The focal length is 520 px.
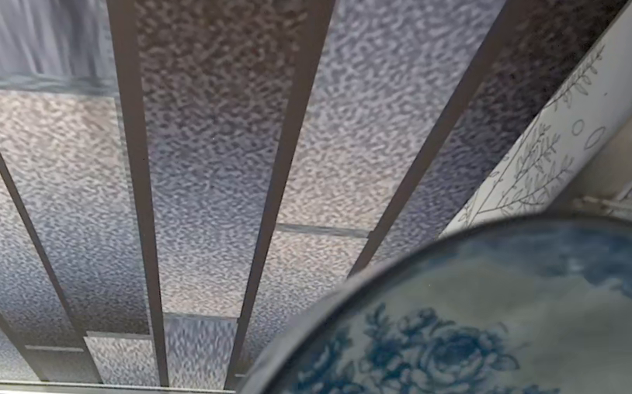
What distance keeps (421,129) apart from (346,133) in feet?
0.135

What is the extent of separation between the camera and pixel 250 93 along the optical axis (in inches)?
11.56

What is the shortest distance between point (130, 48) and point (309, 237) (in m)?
0.202

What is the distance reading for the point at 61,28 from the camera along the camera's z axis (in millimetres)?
247

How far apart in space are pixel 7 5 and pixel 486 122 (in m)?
0.257

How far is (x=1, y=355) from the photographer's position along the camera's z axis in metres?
0.581

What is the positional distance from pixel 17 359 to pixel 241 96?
0.521 metres

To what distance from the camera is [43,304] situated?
482 mm

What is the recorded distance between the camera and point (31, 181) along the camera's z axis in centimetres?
33.3

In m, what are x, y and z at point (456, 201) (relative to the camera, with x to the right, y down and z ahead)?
(0.090, 0.006, 0.388)

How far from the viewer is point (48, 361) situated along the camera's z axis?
0.610 metres

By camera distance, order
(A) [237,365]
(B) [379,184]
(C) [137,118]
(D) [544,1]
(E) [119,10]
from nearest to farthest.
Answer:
(E) [119,10]
(D) [544,1]
(C) [137,118]
(B) [379,184]
(A) [237,365]

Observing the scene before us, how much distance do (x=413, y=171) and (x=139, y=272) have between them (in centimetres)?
24.1

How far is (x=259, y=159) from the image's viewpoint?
1.104 feet

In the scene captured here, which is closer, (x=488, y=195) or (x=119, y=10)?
(x=119, y=10)

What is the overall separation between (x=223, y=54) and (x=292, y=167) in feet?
0.304

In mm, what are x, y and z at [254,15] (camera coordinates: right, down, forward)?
(-31, -78, 257)

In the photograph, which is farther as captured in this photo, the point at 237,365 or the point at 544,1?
the point at 237,365

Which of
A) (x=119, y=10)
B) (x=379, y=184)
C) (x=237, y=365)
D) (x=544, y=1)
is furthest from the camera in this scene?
(x=237, y=365)

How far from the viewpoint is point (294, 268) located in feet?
1.482

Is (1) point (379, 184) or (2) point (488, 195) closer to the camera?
(2) point (488, 195)

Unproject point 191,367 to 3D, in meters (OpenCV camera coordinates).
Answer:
(-0.160, 0.206, 0.641)

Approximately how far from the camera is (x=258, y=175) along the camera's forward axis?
349 mm
